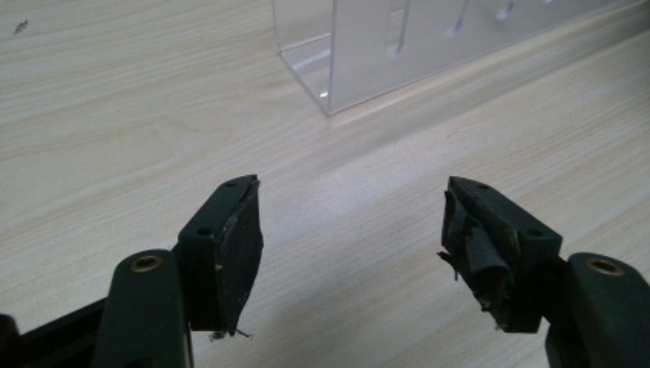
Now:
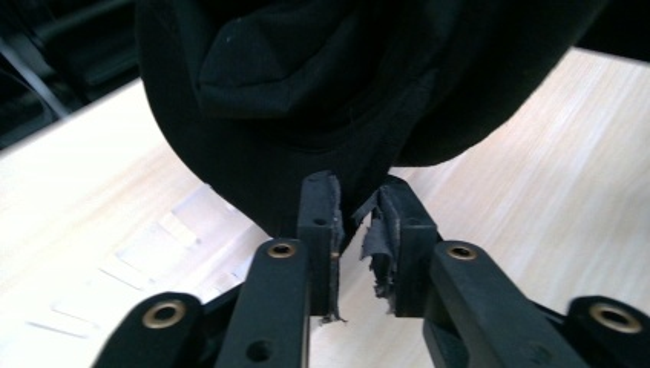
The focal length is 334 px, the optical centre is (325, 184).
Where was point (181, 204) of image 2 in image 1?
out of view
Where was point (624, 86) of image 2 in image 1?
out of view
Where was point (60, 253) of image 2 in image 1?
out of view
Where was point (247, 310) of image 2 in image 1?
on the gripper
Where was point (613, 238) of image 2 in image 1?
out of view
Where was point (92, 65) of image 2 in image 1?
out of view
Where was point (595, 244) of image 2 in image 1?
out of view
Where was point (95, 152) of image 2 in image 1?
out of view
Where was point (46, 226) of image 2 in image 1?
out of view
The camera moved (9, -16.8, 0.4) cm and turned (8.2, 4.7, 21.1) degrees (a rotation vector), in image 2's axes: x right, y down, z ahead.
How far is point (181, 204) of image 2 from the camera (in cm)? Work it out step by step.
Match in image 1: out of view, so can't triangulate
Depth ≈ 30.4 cm
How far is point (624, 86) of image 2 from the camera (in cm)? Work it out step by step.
Match in image 1: out of view, so can't triangulate
Depth ≈ 33.0 cm
